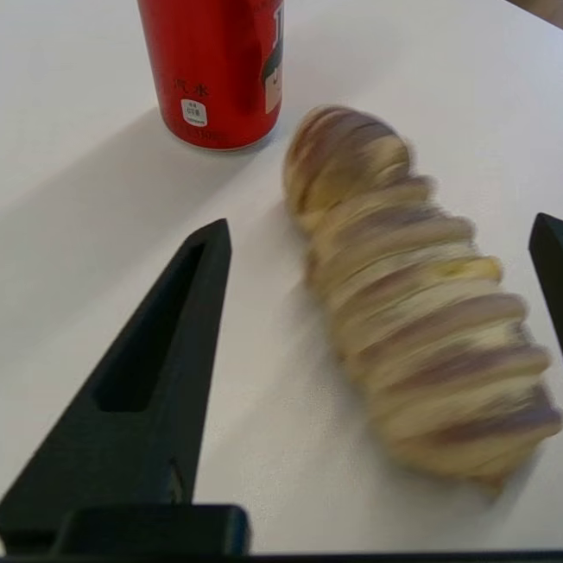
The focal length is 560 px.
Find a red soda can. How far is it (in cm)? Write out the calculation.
Position in the image: (211, 41)
Edge pixels: (147, 46), (282, 46)
Apparent span = 282 - 147 = 135 px
Real span ≈ 5.3 cm
Distance from the camera = focal length * real span / apparent span = 560 * 5.3 / 135 = 22.0 cm
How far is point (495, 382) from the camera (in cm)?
15.6
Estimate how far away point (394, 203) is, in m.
0.194
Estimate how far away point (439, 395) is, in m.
0.157
